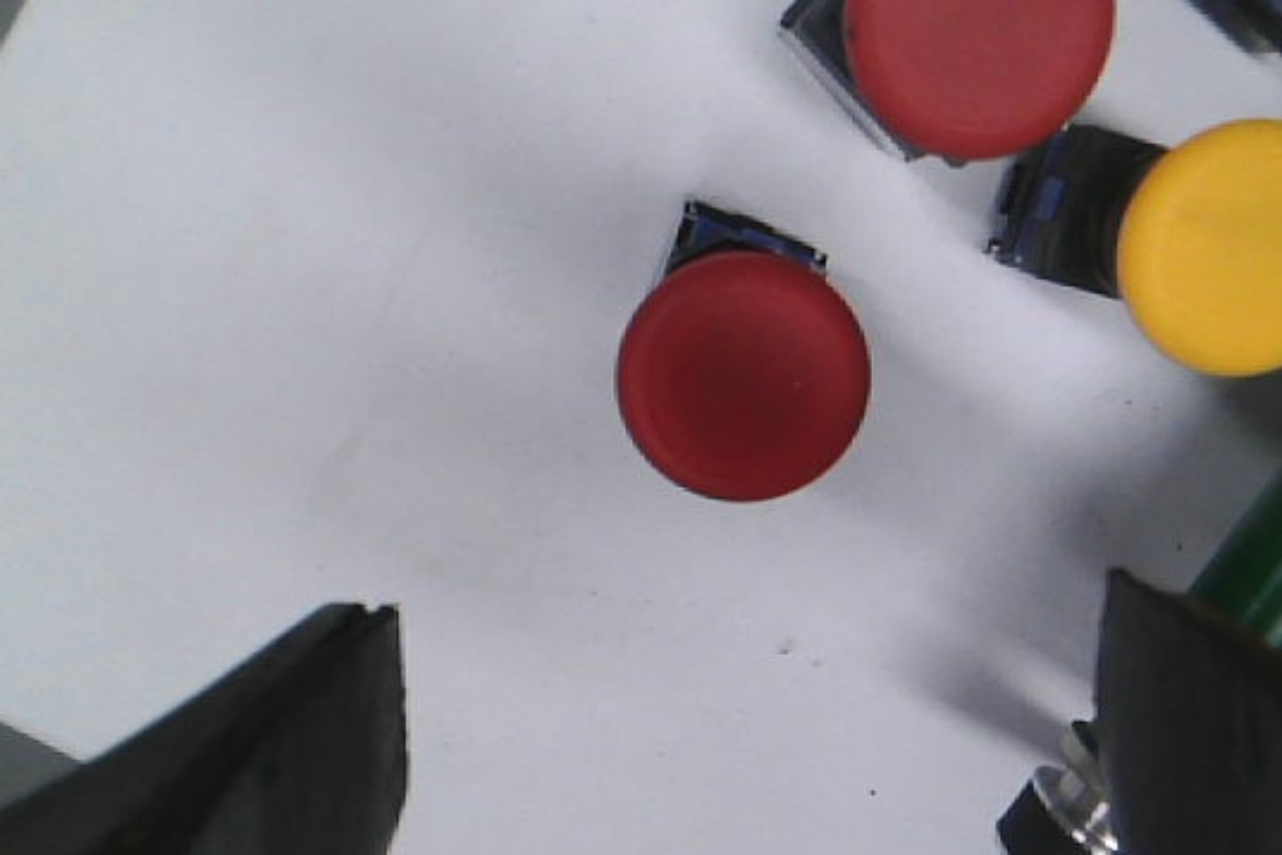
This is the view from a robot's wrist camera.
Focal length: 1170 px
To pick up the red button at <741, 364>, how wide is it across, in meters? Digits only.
0.038
